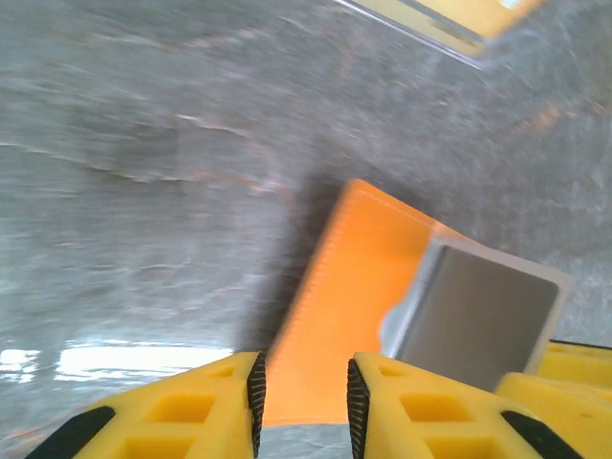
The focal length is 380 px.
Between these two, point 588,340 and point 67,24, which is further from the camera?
point 588,340

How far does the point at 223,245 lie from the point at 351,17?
0.100 metres

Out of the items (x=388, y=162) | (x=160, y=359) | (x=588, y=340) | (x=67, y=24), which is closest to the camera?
(x=67, y=24)

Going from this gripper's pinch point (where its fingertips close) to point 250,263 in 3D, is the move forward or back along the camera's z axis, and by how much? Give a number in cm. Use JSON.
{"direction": "forward", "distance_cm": 5.7}

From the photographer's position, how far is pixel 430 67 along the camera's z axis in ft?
0.535

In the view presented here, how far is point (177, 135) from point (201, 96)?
1.6 centimetres

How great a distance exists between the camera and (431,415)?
7.2 centimetres

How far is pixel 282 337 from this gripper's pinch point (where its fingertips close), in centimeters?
6.9

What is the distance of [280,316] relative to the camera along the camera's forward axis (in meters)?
0.161

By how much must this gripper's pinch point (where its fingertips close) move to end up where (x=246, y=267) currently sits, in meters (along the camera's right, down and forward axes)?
(-0.023, -0.020, 0.056)

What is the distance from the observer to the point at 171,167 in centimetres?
13.0

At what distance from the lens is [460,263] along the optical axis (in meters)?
0.177

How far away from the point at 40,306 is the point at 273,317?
0.084 metres

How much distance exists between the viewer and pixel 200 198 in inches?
5.38

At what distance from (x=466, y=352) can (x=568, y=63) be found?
6.34 inches

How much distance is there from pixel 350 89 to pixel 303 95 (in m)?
0.021

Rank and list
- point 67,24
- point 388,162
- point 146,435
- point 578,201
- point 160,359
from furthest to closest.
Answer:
point 578,201, point 388,162, point 160,359, point 67,24, point 146,435

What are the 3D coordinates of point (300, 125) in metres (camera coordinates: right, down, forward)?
(0.000, -0.041, 0.146)

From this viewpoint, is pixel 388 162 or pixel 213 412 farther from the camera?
pixel 388 162

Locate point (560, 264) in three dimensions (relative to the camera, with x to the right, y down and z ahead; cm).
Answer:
(16.3, 2.1, 23.3)

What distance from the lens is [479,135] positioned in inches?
7.21

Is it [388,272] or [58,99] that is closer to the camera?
[58,99]

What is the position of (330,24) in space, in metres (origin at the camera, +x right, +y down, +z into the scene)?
(0.011, -0.078, 0.141)

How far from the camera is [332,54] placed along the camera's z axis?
5.67 inches

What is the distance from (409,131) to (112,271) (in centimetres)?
13.3

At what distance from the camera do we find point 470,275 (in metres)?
0.170

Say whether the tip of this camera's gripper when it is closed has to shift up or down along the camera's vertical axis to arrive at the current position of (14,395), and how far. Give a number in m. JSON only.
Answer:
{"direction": "down", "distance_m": 0.021}
